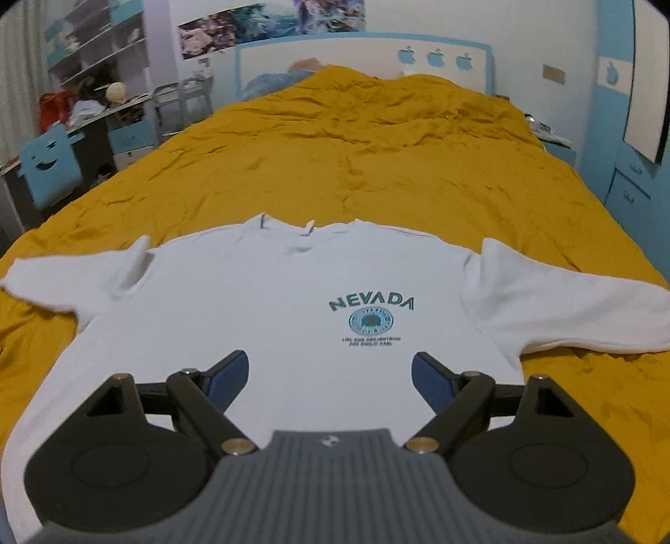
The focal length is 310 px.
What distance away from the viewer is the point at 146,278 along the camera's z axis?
40.3cm

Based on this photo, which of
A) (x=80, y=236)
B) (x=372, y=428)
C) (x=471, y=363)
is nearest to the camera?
(x=372, y=428)

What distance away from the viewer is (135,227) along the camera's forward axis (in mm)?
536

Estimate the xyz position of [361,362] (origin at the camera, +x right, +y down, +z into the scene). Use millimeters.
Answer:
(28, 72, 284)

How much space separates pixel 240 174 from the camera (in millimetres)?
711

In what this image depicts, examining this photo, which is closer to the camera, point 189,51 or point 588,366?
point 588,366

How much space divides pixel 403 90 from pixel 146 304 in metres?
1.322

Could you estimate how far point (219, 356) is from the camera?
290 millimetres

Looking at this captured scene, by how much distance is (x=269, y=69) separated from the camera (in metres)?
1.569

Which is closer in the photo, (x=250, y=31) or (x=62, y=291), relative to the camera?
(x=62, y=291)

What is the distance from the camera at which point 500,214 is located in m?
0.471

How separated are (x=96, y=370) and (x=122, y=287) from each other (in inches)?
6.07

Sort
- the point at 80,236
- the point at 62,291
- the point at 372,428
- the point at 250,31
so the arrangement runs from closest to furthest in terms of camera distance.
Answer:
the point at 372,428
the point at 62,291
the point at 80,236
the point at 250,31

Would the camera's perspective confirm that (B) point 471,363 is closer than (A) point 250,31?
Yes

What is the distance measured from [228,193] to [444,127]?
78.5 centimetres

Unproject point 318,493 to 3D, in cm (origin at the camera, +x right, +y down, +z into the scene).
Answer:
(-0.2, 3.5, 4.4)

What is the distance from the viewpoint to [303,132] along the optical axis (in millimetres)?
986

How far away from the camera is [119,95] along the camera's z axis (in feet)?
4.552

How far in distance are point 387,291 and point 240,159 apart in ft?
2.155

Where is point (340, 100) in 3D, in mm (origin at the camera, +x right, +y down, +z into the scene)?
(42, -800, 1196)

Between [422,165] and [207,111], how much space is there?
165.9cm

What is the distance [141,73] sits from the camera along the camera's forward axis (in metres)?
1.521

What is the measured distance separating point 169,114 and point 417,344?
2.081 metres
